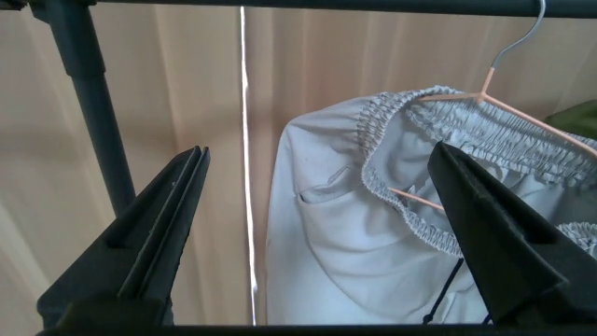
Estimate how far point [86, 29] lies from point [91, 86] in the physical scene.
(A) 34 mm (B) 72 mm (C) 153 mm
(A) 34 mm
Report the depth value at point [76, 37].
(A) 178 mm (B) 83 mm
(A) 178 mm
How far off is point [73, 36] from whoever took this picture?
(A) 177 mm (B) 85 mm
(A) 177 mm
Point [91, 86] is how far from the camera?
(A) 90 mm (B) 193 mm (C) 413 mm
(B) 193 mm
